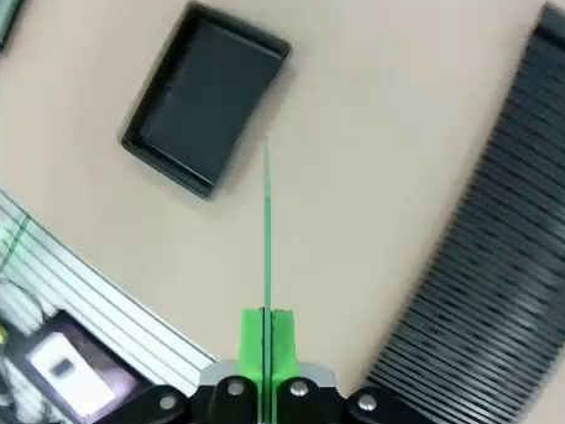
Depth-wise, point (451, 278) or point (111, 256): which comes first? point (451, 278)
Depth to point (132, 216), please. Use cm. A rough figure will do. 53 cm
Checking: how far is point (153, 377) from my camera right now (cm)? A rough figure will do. 69 cm
